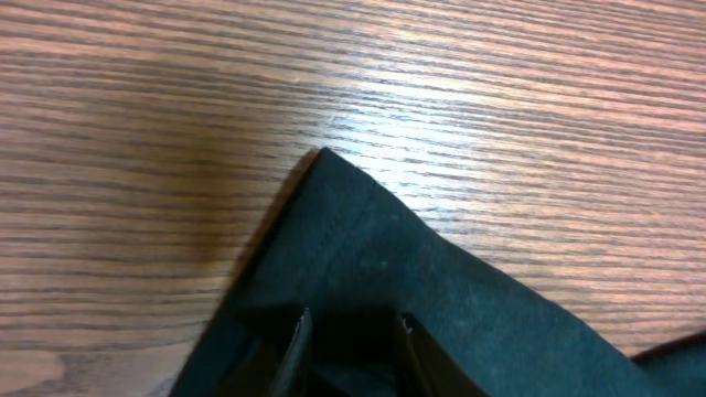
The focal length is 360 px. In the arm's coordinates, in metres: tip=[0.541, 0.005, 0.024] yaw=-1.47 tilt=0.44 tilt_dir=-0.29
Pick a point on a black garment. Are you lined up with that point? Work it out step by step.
Black garment: at (354, 263)
Spot straight below the gripper: (340, 302)
Gap right in the picture ~ 0.004 m
Gap up in the picture ~ 0.013 m
Picture right, in the arm's axes = (cos(yaw), sin(yaw)) = (cos(-1.47), sin(-1.47)) = (0.101, -0.995)
Picture up, in the arm's axes = (-sin(yaw), cos(yaw)) = (0.995, 0.101)
Move = gap right * picture right + gap up * picture up = 0.004 * (0.101, -0.995) + 0.013 * (0.995, 0.101) = (0.013, -0.003) m
Goal = tip + move = (0.541, 0.005) + (0.013, -0.003) = (0.554, 0.002) m
Distance to move = sqrt(0.013**2 + (-0.003)**2) = 0.013 m
Lined up (within 0.02 m)? 0.013 < 0.02, so yes
